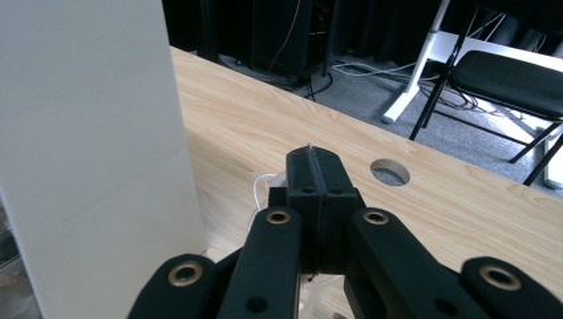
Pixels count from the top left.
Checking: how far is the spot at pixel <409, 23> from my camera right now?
180.9 centimeters
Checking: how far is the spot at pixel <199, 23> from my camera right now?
151.1 centimeters
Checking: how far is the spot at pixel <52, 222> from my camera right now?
13.4 centimeters
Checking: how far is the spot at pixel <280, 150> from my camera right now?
38.5 centimeters
